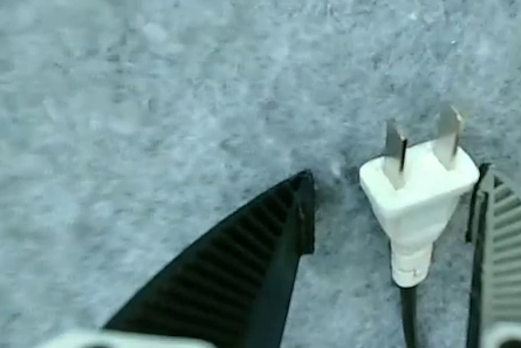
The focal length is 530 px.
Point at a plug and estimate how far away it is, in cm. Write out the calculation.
Position in the image: (417, 188)
Endpoints: (374, 213), (478, 179)
Size in pixels = sqrt((478 - 374)^2 + (213 - 179)^2) = 109 px
Actual size ≈ 2.4 cm
Distance = focal length * actual size / size in pixels = 530 * 2.4 / 109 = 11.7 cm
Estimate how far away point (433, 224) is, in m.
0.118
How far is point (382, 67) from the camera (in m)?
0.106
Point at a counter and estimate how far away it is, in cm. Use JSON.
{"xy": [200, 6], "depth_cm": 9.1}
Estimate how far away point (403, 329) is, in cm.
15.5
